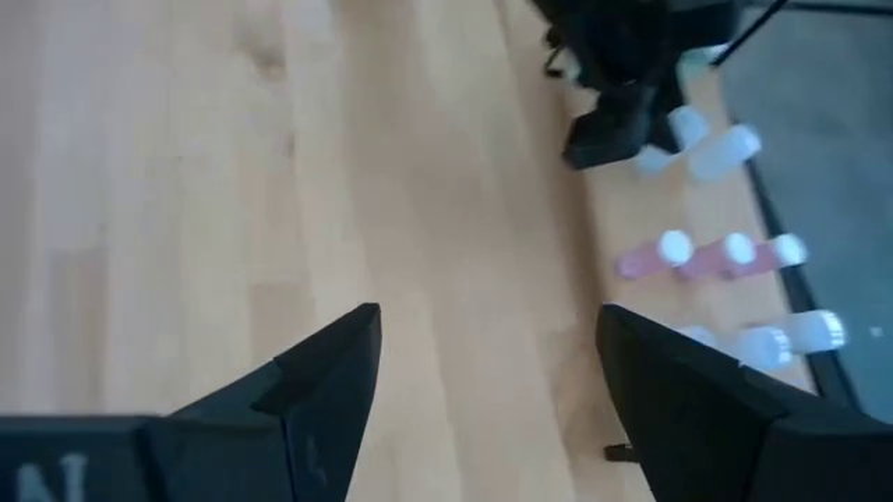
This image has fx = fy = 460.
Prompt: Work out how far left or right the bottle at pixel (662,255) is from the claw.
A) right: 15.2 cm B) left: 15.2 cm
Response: A)

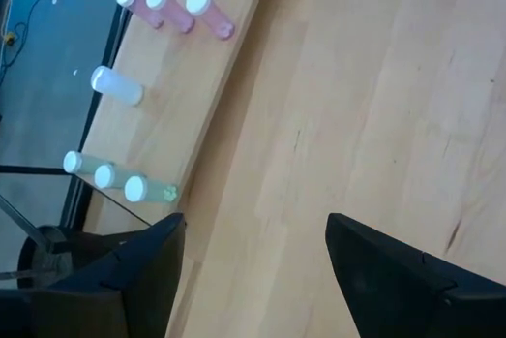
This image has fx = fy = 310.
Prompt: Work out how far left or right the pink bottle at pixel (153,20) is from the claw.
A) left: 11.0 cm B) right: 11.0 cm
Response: A)

